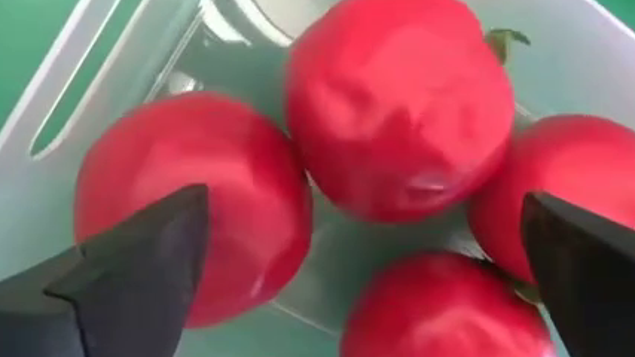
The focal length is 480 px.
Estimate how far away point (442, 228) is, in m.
0.194
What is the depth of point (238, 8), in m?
0.171
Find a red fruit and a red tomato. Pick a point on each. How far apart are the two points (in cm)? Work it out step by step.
Red fruit: at (445, 330), depth ≈ 13.7 cm
Red tomato: at (194, 140), depth ≈ 11.8 cm
Difference across the image ≈ 8.6 cm
Depth difference = 13.7 − 11.8 = 1.9 cm
Total distance = √(difference across the image² + depth difference²) = √(8.6² + 1.9²) = 8.8 cm
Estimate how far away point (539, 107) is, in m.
0.185
